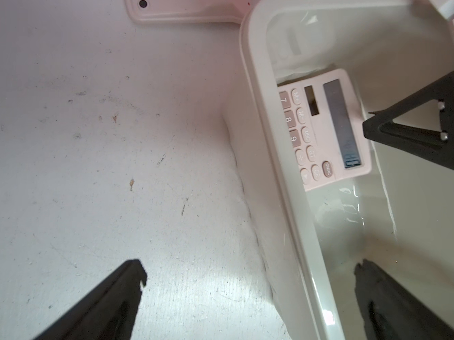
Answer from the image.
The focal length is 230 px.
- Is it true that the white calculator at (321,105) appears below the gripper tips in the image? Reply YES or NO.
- NO
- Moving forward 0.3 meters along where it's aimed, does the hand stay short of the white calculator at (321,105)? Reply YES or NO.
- NO
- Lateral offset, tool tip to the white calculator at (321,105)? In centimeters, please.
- right 8.3 centimeters
